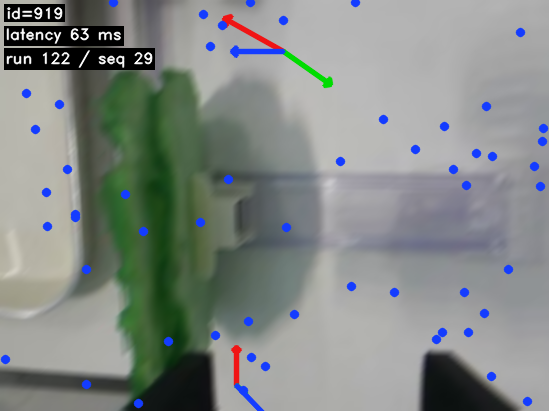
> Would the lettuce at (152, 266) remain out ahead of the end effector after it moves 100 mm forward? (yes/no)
no
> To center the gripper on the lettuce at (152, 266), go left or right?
left
